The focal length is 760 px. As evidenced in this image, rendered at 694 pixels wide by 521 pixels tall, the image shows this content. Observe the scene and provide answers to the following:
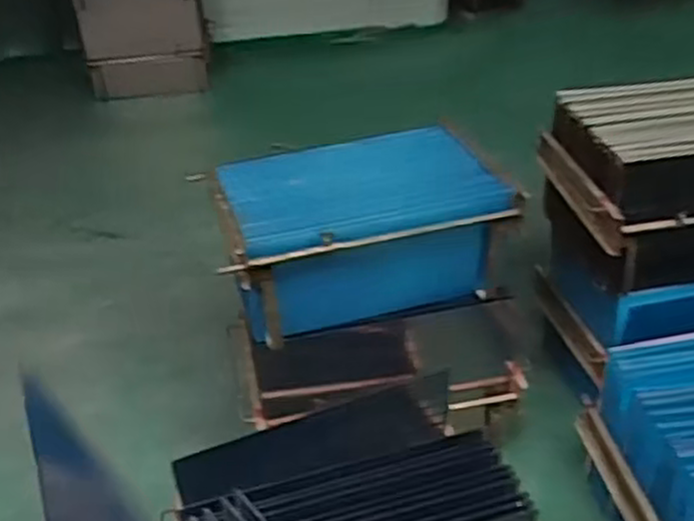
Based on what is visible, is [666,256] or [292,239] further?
[666,256]

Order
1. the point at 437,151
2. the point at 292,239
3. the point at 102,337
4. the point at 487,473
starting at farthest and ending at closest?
the point at 102,337
the point at 437,151
the point at 292,239
the point at 487,473

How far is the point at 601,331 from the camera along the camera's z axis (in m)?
1.614

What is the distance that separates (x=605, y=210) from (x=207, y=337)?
1070 millimetres

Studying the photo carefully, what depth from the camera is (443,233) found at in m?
1.430

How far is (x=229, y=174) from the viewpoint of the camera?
1.468 meters

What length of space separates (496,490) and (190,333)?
1.100 metres

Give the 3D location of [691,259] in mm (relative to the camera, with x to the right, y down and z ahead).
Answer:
(672, -1, 1514)

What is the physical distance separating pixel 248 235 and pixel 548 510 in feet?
2.977

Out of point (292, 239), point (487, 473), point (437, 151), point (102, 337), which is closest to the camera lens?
point (487, 473)

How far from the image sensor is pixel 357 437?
1491 millimetres

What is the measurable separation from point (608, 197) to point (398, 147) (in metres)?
0.406

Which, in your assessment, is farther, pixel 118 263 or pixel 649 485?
pixel 118 263

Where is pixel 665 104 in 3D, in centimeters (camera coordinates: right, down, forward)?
(60.0, -29.4, 146.1)

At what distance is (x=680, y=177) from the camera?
55.80 inches

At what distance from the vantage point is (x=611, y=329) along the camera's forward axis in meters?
1.582

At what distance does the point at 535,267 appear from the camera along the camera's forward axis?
1.937 m

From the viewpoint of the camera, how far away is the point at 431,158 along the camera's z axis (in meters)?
1.457

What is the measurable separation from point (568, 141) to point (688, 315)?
42.2cm

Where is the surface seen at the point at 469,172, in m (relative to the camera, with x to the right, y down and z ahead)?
(0.227, -0.163, 1.429)

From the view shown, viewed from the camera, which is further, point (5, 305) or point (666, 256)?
point (5, 305)

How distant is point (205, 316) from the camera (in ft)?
6.649

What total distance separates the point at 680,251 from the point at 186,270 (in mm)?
1224
